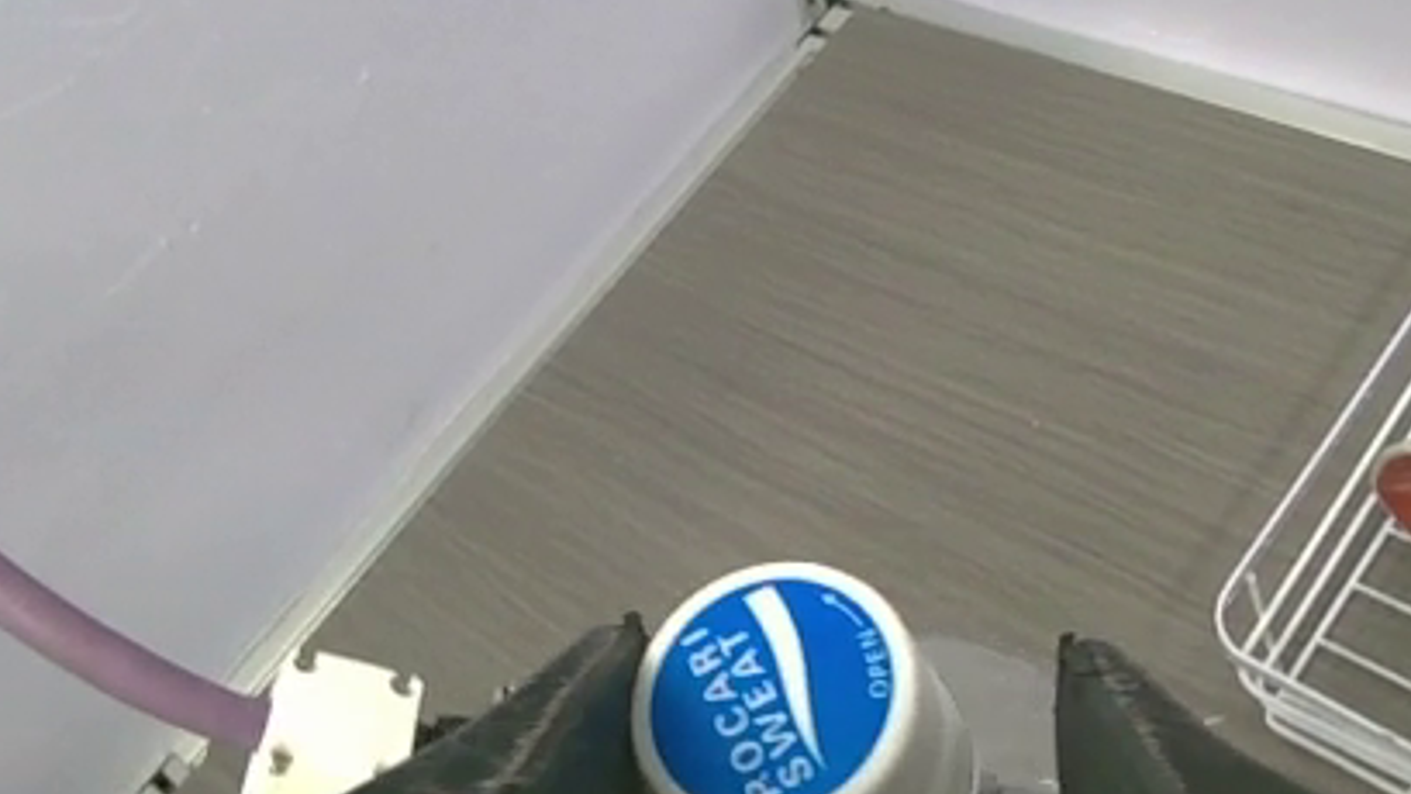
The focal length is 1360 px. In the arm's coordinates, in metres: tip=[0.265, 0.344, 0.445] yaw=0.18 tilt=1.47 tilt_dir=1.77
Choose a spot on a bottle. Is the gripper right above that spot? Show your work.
Bottle: at (853, 775)
Spot straight below the gripper: (852, 668)
Gap right in the image ~ 0.006 m
Gap up in the image ~ -0.019 m
Image right, in the arm's axes = (cos(yaw), sin(yaw)) = (cos(0.18), sin(0.18)) = (0.984, 0.179)
Image up, in the arm's axes = (-sin(yaw), cos(yaw)) = (-0.179, 0.984)
Move = gap right * image right + gap up * image up = 0.006 * (0.984, 0.179) + (-0.019) * (-0.179, 0.984) = (0.009, -0.018) m
Goal = tip + move = (0.265, 0.344) + (0.009, -0.018) = (0.274, 0.326) m
Distance to move = sqrt(0.009**2 + (-0.018)**2) = 0.02012 m
Lined up (within 0.02 m)? 0.02012 >= 0.02, so no
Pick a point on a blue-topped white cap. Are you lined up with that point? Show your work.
Blue-topped white cap: at (798, 733)
Spot straight below the gripper: (852, 668)
Gap right in the image ~ 0.000 m
Gap up in the image ~ -0.015 m
Image right, in the arm's axes = (cos(yaw), sin(yaw)) = (cos(0.18), sin(0.18)) = (0.984, 0.179)
Image up, in the arm's axes = (-sin(yaw), cos(yaw)) = (-0.179, 0.984)
Move = gap right * image right + gap up * image up = 0.000 * (0.984, 0.179) + (-0.015) * (-0.179, 0.984) = (0.003, -0.015) m
Goal = tip + move = (0.265, 0.344) + (0.003, -0.015) = (0.268, 0.329) m
Distance to move = sqrt(0.003**2 + (-0.015)**2) = 0.015 m
Lined up (within 0.02 m)? 0.015 < 0.02, so yes
